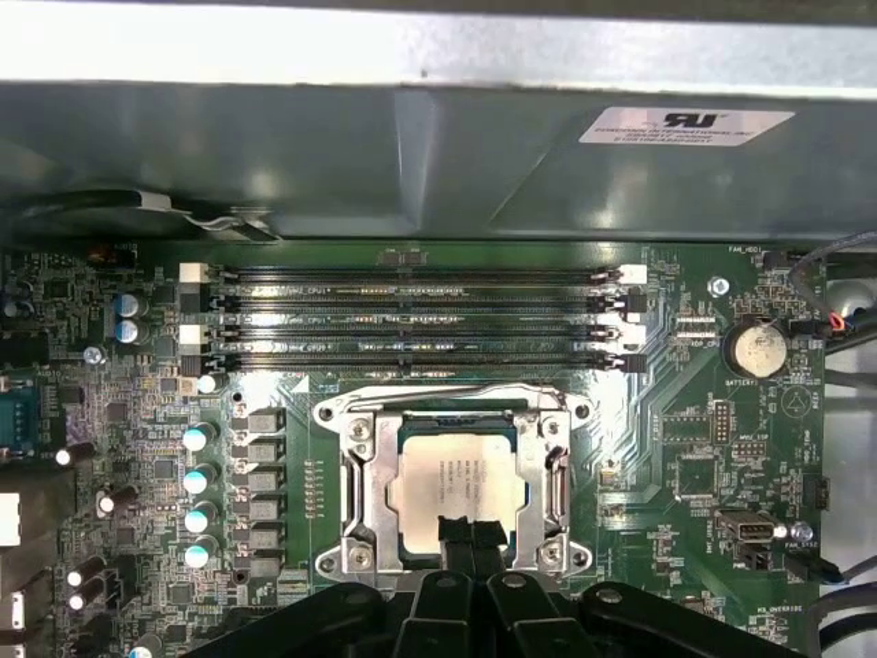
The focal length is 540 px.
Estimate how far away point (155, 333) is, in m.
0.196
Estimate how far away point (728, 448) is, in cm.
20.8
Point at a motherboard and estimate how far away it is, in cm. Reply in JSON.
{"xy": [685, 473], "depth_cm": 20.8}
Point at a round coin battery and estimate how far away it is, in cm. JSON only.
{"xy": [754, 350], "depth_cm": 20.1}
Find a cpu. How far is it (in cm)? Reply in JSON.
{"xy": [452, 483], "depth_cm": 19.4}
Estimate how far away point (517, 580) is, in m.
0.116
